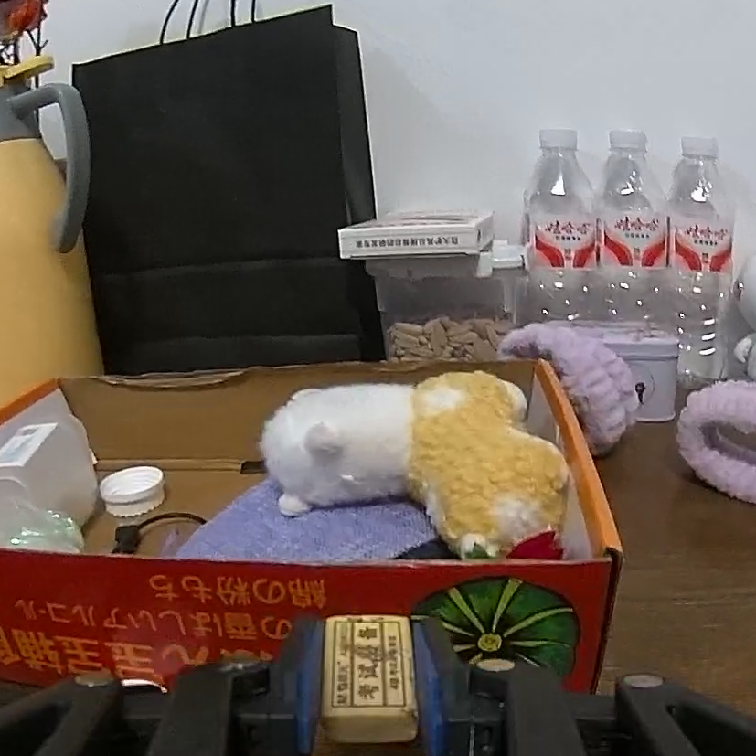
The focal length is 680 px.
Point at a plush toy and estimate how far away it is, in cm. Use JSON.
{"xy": [450, 442], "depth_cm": 27.9}
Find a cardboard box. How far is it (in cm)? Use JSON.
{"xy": [28, 615], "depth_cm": 23.1}
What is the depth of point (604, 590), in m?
0.195
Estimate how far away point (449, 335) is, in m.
0.504
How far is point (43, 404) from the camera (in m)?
0.420
